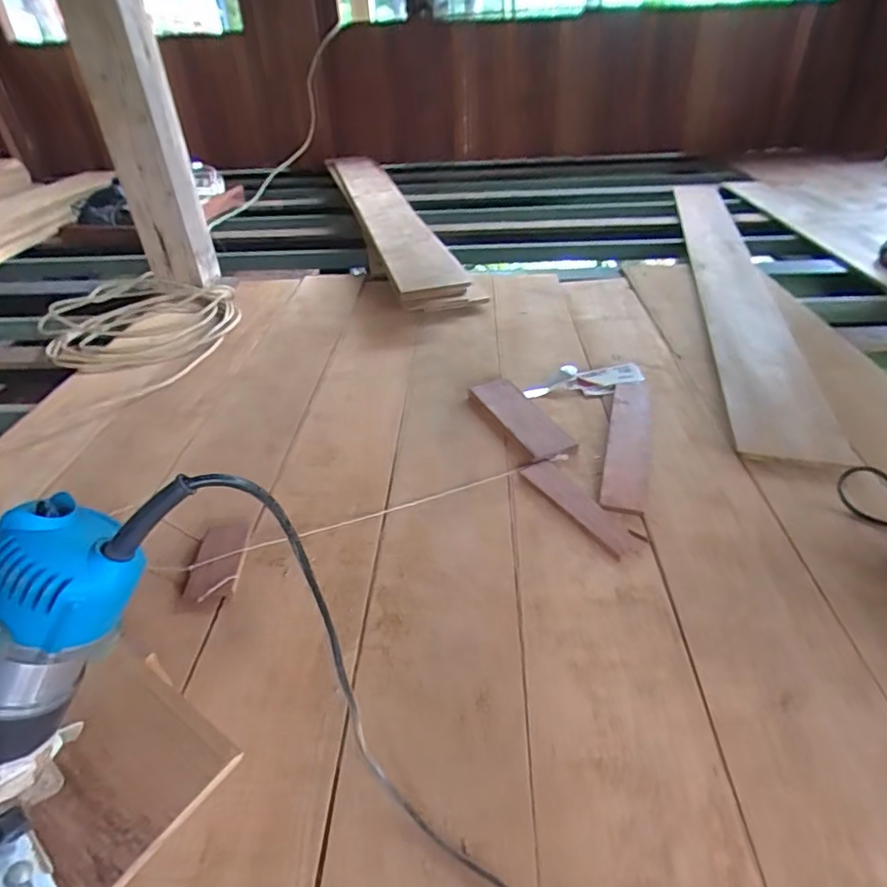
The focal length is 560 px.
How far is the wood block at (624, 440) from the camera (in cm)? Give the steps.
Endpoints: (639, 382), (621, 512)
Real size ≈ 23.1 cm
Size in pixels = sqrt((639 - 621)^2 + (512 - 382)^2) = 131 px
Depth = focal length * real size / size in pixels = 560 * 23.1 / 131 = 98.7 cm
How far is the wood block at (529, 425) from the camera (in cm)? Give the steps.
Endpoints: (485, 382), (558, 455)
Real size ≈ 19.0 cm
Size in pixels = sqrt((558 - 485)^2 + (455 - 382)^2) = 103 px
Depth = focal length * real size / size in pixels = 560 * 19.0 / 103 = 103.3 cm
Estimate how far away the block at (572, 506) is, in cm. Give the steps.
Endpoints: (532, 464), (629, 553)
Real size ≈ 20.3 cm
Size in pixels = sqrt((629 - 532)^2 + (553 - 464)^2) = 132 px
Depth = focal length * real size / size in pixels = 560 * 20.3 / 132 = 86.1 cm
